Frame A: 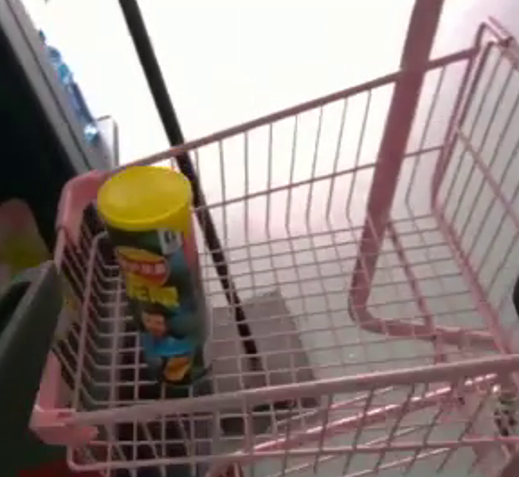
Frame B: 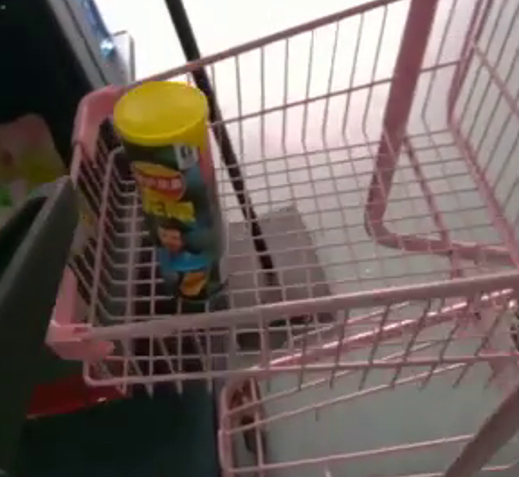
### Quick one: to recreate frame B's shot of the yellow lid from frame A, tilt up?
no

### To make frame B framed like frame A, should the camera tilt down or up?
up

